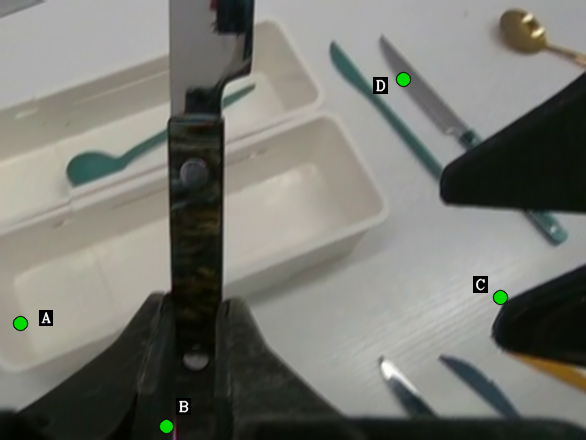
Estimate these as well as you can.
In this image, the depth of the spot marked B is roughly 93 millimeters.
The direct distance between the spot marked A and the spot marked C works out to 349 millimeters.
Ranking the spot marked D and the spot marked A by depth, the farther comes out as the spot marked D.
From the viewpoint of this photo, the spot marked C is 462 millimeters away.
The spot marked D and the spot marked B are 485 millimeters apart.
